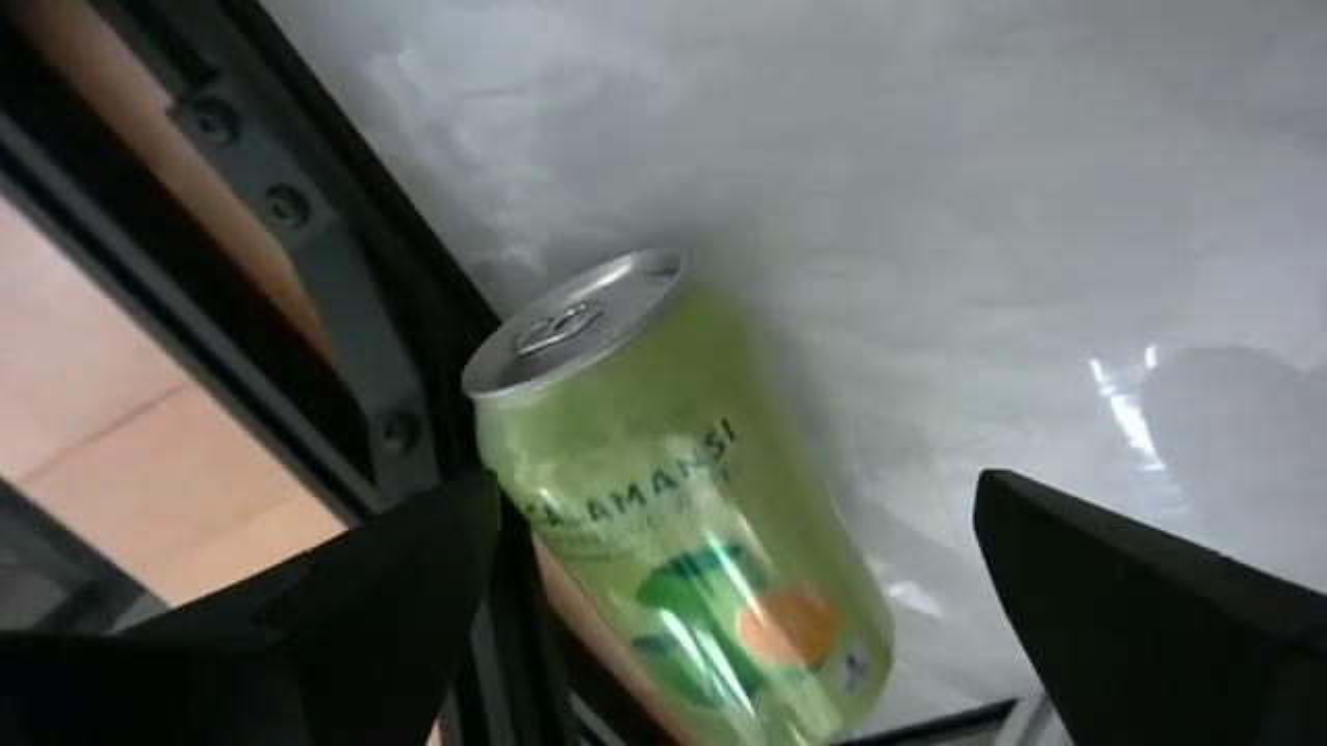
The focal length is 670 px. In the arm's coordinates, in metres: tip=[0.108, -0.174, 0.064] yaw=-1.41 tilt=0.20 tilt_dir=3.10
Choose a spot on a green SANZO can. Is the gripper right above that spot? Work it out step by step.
Green SANZO can: at (643, 448)
Spot straight below the gripper: (725, 389)
Gap right in the image ≈ -0.016 m
Gap up in the image ≈ -0.007 m
Image right, in the arm's axes = (cos(yaw), sin(yaw)) = (cos(-1.41), sin(-1.41)) = (0.160, -0.987)
Image up, in the arm's axes = (-sin(yaw), cos(yaw)) = (0.987, 0.160)
Move = gap right * image right + gap up * image up = -0.016 * (0.160, -0.987) + (-0.007) * (0.987, 0.160) = (-0.009, 0.015) m
Goal = tip + move = (0.108, -0.174) + (-0.009, 0.015) = (0.099, -0.159) m
Distance to move = sqrt((-0.009)^2 + 0.015^2) = 0.017 m
Lined up (within 0.02 m)? 0.017 < 0.02, so yes
